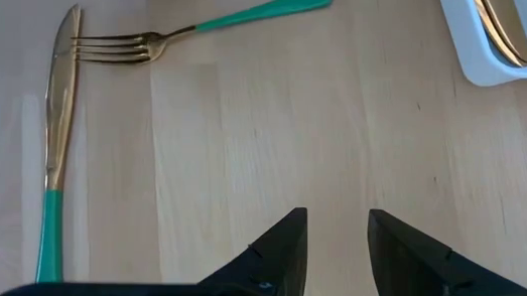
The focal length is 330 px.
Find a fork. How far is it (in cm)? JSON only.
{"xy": [132, 48], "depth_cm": 22.0}
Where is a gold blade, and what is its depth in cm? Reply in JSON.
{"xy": [60, 89], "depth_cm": 22.0}
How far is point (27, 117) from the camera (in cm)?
22.0
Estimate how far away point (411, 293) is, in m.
0.071
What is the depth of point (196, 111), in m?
0.213
